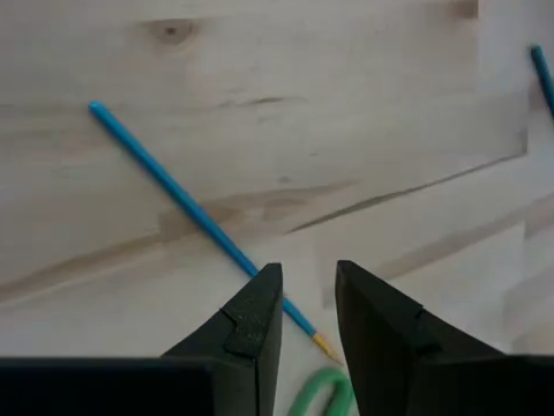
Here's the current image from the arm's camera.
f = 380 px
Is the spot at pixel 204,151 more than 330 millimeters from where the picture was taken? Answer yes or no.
no
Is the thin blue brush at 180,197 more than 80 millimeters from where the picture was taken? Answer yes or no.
yes
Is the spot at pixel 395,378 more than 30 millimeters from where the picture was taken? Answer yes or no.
yes
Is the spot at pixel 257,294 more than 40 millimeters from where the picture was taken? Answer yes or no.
yes
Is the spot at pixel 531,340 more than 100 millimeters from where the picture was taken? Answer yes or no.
yes
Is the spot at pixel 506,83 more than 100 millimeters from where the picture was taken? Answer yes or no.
yes
